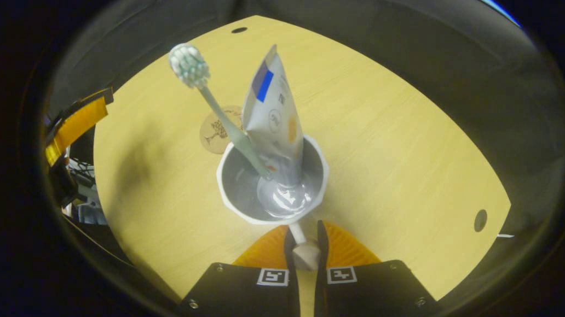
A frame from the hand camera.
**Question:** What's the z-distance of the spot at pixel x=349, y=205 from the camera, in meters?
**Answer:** 0.194 m

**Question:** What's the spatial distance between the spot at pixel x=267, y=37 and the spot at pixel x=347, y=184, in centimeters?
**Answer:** 46.4 cm

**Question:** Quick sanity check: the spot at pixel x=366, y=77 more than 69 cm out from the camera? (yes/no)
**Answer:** no

